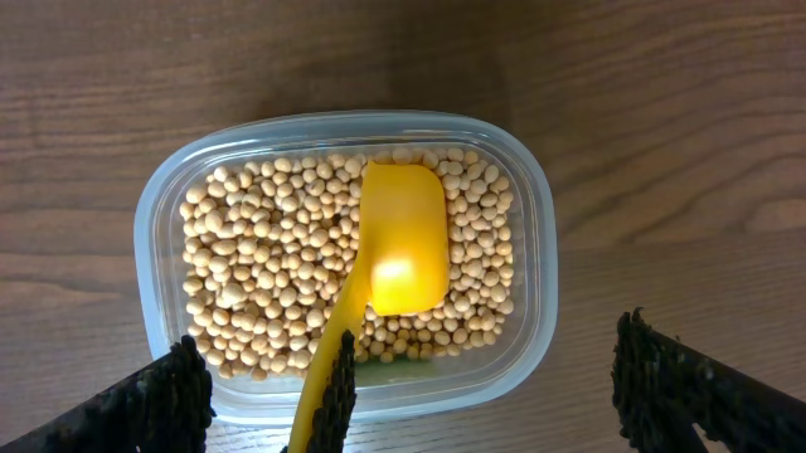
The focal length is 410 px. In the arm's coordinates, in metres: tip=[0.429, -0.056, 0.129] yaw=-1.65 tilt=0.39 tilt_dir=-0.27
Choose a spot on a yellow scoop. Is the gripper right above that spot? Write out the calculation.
Yellow scoop: at (398, 274)
Where the gripper would land: (387, 308)
Offset right in the image ≈ 0.004 m
Offset up in the image ≈ 0.013 m
Image right, in the arm's axes = (cos(yaw), sin(yaw)) = (cos(-1.65), sin(-1.65)) = (-0.079, -0.997)
Image up, in the arm's axes = (-sin(yaw), cos(yaw)) = (0.997, -0.079)
Move = offset right × image right + offset up × image up = 0.004 × (-0.079, -0.997) + 0.013 × (0.997, -0.079) = (0.013, -0.005) m
Goal = tip + move = (0.429, -0.056) + (0.013, -0.005) = (0.442, -0.061) m
Length of the move = √(0.013² + (-0.005)²) = 0.014 m
Lined up (within 0.02 m)? 0.014 < 0.02, so yes
